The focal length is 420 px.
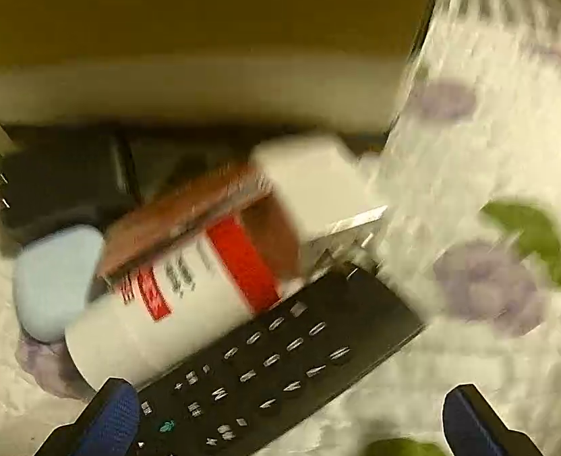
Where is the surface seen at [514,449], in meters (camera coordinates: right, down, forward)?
(0.050, 0.046, 0.069)

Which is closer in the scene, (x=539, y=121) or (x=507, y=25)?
(x=539, y=121)

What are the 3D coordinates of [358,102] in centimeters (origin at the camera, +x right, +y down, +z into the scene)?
(3.1, -5.1, 16.2)

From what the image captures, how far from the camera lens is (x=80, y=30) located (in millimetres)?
130

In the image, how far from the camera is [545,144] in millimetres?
189

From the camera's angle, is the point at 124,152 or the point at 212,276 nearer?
the point at 212,276

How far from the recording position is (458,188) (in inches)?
6.82

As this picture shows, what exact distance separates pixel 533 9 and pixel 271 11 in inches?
10.11

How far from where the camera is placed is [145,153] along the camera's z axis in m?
0.210

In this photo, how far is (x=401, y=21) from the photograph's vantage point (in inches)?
4.82

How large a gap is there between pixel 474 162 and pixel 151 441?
0.179m

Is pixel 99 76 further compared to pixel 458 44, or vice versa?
pixel 458 44

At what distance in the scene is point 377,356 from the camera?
0.407 ft

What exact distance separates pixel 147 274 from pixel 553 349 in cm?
15.1

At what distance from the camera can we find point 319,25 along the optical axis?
129mm

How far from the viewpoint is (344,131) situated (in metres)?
0.179

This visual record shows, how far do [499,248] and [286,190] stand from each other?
9.0 centimetres
